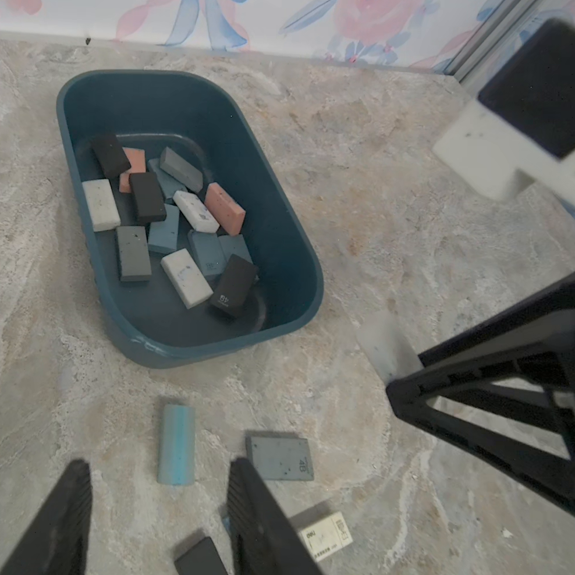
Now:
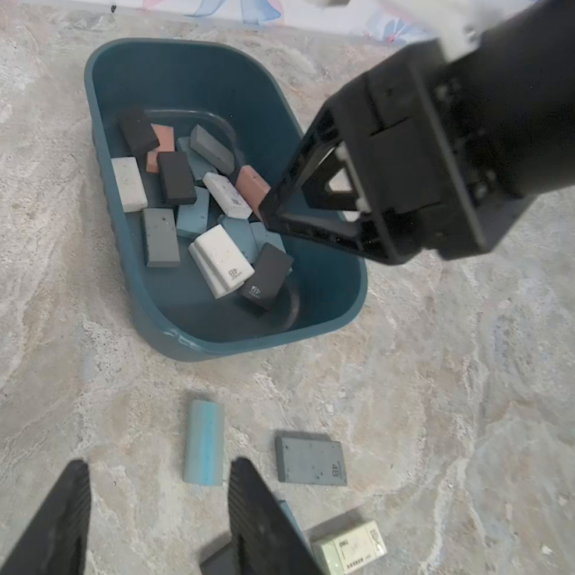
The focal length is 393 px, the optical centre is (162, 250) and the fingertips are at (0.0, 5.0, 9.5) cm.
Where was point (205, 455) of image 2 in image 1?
[178, 456]
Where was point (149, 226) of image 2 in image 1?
[122, 243]
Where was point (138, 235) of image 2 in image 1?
[112, 252]
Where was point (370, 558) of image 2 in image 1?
[336, 548]
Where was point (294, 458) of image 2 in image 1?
[263, 456]
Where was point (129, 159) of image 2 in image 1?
[102, 181]
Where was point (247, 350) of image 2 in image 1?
[215, 354]
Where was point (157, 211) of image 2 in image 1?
[129, 229]
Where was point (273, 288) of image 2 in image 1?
[241, 296]
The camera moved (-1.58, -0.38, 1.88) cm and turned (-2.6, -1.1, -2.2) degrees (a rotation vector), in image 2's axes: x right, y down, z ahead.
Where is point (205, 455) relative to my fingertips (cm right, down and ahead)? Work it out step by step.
Same point in image 1: (178, 456)
Lens distortion: small
Without the rotation = (178, 456) rotated by (2.6, 1.1, 2.2) degrees = (178, 435)
Parallax in x = 178 - 205 = -27 px
Pixels from centre = 178 - 162 = 16 px
Depth = (focal length · move right - pixels from centre · move ahead) / parallax = (393 · (-1.58) - 16 · 1.88) / (-27) = (-620.94 - 30.08) / (-27) = -651.02 / (-27) = 24.1 cm
Right of the camera ≈ 2.7 cm
Down from the camera ≈ 11.8 cm
From the fingertips = (right, down, depth) - fingertips = (2.7, 11.8, 24.1) - (0.0, 5.0, 9.5) = (2.7, 6.8, 14.6) cm
Is that point where the fingertips would close? no
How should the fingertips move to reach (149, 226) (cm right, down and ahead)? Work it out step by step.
Same point in image 1: (122, 243)
Lens distortion: small
Without the rotation = (122, 243) rotated by (2.6, 1.1, 2.2) degrees = (130, 224)
Parallax in x = 130 - 149 = -19 px
Pixels from centre = 130 - 162 = -32 px
Depth = (focal length · move right - pixels from centre · move ahead) / parallax = (393 · (-1.58) - (-32) · 1.88) / (-19) = (-620.94 - (-60.16)) / (-19) = -560.78 / (-19) = 29.5 cm
Right of the camera = (x - centre x) · depth / focal length = (149 - 162) · 29.5 / 393 = -1.0 cm
Down from the camera = (y - centre y) · depth / focal length = (226 - 250) · 29.5 / 393 = -1.8 cm
From the fingertips = (right, down, depth) - fingertips = (-1.0, -1.8, 29.5) - (0.0, 5.0, 9.5) = (-1.0, -6.8, 20.0) cm
Is that point where the fingertips would close? no
